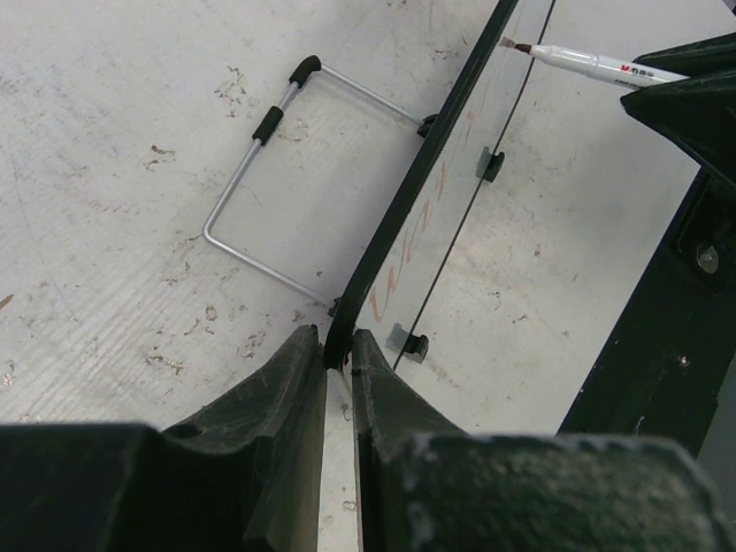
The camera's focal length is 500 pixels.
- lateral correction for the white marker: 0.120 m to the right
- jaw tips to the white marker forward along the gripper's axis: 0.129 m
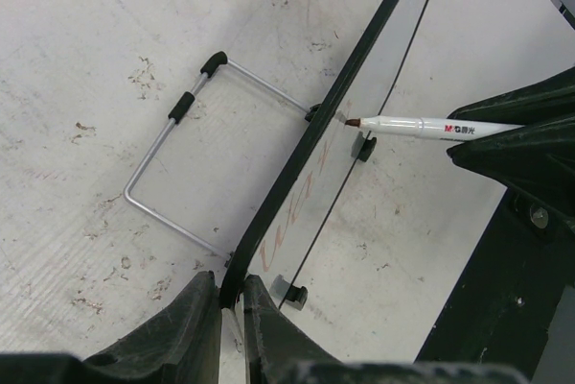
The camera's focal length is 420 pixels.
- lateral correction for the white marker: 0.090 m to the right
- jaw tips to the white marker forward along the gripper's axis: 0.081 m
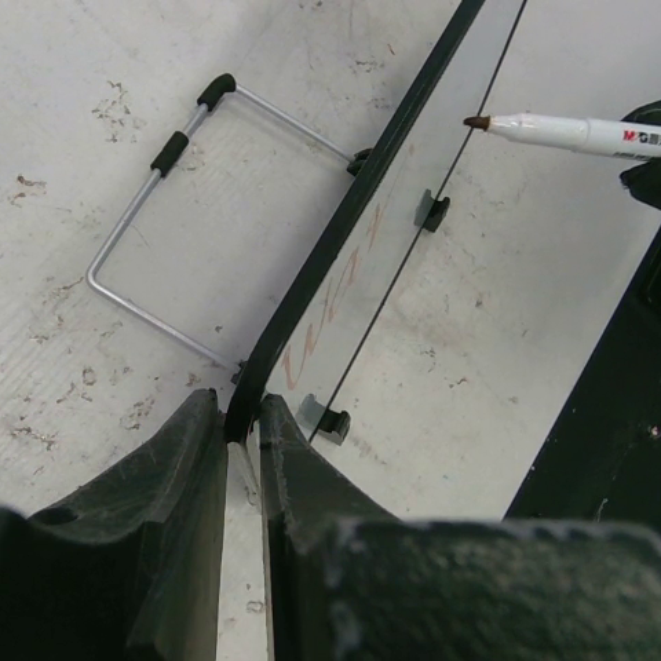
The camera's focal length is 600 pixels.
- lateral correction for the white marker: 0.100 m to the right
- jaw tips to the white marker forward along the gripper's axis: 0.073 m
